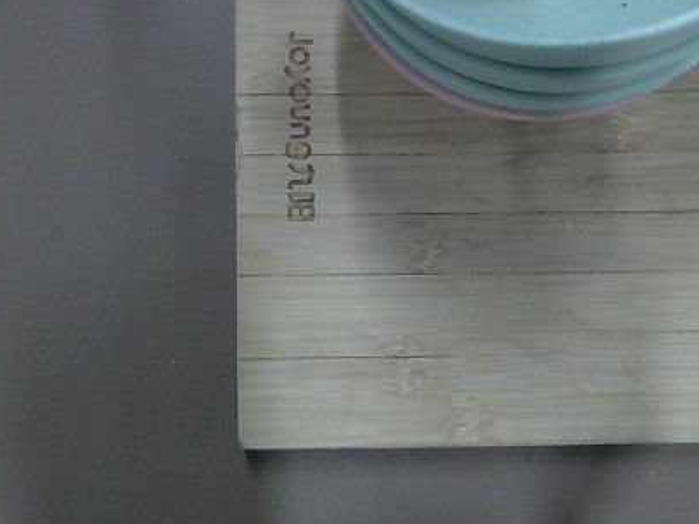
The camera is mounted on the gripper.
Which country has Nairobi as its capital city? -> Nairobi is the capital city of Kenya.
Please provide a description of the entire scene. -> A light wooden board with visible grain and horizontal seams lies on a plain grey surface. A stack of rounded dishes, mostly pale blue-green with a pink one at the bottom, rests near the top edge of the view. Dark lettering is marked along the left side of the board.
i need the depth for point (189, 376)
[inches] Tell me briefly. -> About 12.3 inches.
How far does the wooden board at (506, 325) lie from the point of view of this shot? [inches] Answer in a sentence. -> Its depth is about 11.7 inches.
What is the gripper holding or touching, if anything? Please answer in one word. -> Nothing
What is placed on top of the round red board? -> The board is rectangular and light wood-coloured, with stacked dishes on it.
